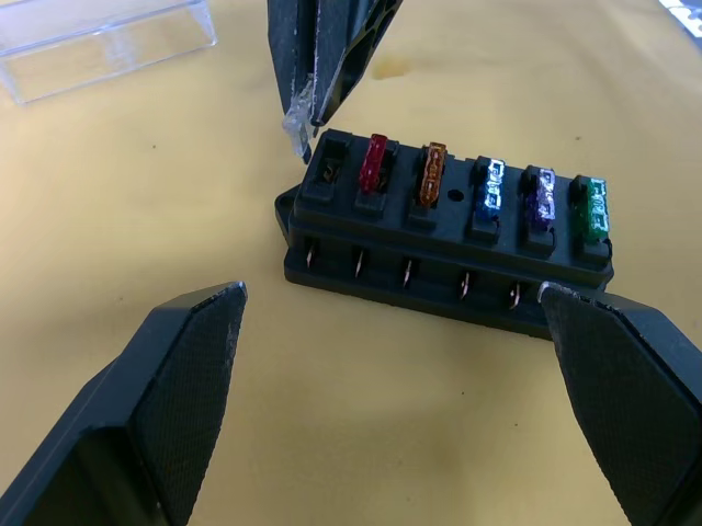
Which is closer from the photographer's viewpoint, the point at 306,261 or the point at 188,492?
the point at 188,492

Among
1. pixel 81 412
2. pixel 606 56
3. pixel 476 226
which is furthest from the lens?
pixel 606 56

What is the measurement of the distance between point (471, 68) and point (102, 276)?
182 millimetres

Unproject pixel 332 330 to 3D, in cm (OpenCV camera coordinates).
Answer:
(-0.6, 2.1, 13.4)

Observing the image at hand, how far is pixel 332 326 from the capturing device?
0.135m

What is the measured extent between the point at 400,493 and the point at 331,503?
1.7 cm

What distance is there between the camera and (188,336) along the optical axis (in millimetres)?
70

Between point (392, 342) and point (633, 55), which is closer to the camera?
point (392, 342)

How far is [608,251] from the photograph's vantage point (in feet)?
0.391

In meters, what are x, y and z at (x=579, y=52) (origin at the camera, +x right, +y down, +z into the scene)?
(0.117, -0.108, 0.219)

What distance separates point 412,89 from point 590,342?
147 millimetres

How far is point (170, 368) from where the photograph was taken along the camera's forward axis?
64mm

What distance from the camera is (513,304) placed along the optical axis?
0.426 feet

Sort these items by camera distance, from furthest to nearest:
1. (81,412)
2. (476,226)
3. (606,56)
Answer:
1. (606,56)
2. (476,226)
3. (81,412)

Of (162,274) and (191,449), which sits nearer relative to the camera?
(191,449)

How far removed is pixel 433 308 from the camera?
0.441 ft

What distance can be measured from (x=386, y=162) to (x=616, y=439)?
0.302 feet

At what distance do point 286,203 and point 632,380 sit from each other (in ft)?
0.364

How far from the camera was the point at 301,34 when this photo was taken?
10.4 cm

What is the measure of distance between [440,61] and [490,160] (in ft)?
0.325

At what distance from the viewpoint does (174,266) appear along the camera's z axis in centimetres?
14.2

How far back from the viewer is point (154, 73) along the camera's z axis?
188mm

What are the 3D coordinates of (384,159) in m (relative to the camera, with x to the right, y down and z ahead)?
(0.010, -0.031, 0.132)
